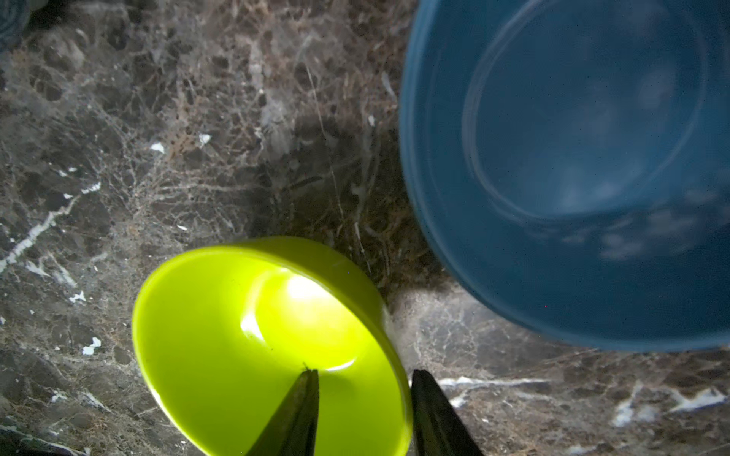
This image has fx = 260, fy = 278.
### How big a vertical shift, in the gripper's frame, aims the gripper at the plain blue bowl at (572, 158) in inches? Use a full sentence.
The vertical component of the plain blue bowl at (572, 158)'s offset from the gripper axis, in the wrist image, is 2.7 in up.

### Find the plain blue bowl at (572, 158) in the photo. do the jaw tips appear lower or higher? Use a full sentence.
In the photo, the jaw tips appear lower than the plain blue bowl at (572, 158).

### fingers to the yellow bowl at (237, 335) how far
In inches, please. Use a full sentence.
Distance from the claw tips to the yellow bowl at (237, 335) is estimated at 2.9 in.

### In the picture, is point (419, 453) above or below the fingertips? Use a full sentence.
Point (419, 453) appears below the fingertips in the picture.

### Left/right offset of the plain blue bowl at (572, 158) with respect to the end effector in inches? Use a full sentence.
With respect to the gripper tips, the lateral displacement of the plain blue bowl at (572, 158) is 3.0 in right.

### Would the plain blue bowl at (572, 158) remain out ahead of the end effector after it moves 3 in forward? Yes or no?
no

